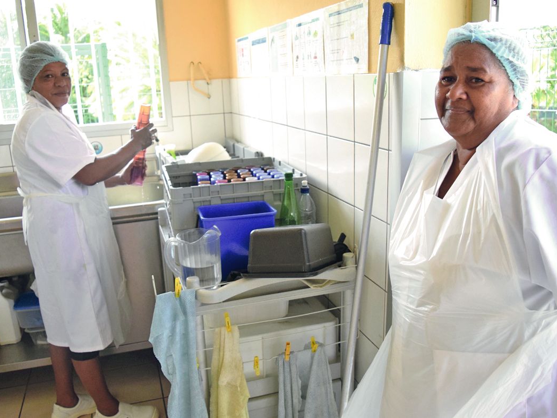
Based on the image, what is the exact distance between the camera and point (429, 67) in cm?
126

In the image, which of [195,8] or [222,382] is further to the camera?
[195,8]

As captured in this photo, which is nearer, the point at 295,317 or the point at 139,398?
the point at 295,317

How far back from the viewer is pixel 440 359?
3.34 ft

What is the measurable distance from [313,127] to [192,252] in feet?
1.99

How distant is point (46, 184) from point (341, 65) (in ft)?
3.34

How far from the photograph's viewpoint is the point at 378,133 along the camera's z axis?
1224mm

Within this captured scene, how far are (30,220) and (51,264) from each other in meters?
0.16

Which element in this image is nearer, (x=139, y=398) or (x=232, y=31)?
(x=139, y=398)

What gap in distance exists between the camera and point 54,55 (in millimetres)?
1712

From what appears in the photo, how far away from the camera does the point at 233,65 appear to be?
267 centimetres

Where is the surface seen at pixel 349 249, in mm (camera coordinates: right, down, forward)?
(202, 115, 1504)

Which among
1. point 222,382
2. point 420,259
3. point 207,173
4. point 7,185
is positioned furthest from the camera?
point 7,185

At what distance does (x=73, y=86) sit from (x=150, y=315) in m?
1.21

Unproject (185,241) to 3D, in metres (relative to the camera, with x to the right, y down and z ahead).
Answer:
(-0.26, 0.09, 1.46)

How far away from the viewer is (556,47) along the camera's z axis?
1.17 metres

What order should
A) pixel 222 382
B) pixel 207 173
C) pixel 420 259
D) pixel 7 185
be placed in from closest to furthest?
pixel 420 259, pixel 222 382, pixel 207 173, pixel 7 185

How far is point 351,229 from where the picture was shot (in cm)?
153

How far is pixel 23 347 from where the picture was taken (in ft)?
7.03

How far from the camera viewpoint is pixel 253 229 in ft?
4.92

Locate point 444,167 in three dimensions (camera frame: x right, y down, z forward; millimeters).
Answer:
(352, -88, 1122)

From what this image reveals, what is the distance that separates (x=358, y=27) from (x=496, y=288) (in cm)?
77

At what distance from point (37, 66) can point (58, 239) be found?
0.57 metres
